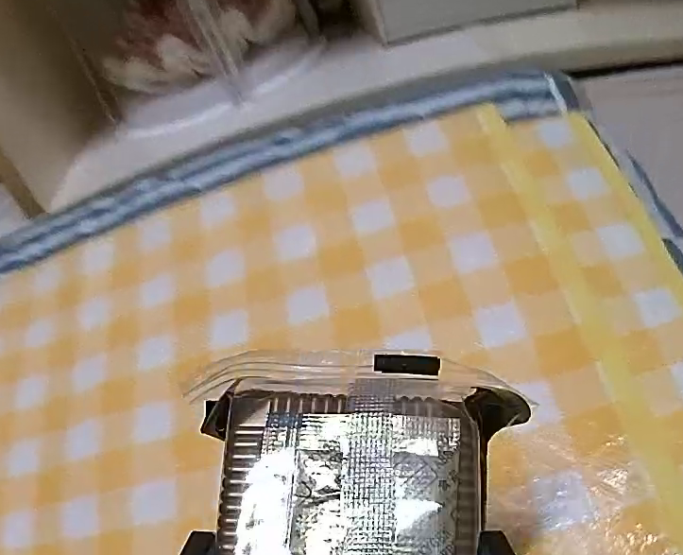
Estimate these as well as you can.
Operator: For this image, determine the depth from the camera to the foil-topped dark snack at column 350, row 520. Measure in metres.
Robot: I'd estimate 0.106 meters.
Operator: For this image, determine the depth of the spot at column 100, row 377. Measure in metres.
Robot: I'd estimate 0.271 meters.
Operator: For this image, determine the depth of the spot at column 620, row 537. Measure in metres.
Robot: I'd estimate 0.163 meters.
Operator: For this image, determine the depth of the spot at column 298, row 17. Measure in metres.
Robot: I'd estimate 0.455 meters.
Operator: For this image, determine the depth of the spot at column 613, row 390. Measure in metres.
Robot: I'd estimate 0.201 meters.
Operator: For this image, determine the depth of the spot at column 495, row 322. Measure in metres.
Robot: I'd estimate 0.234 meters.
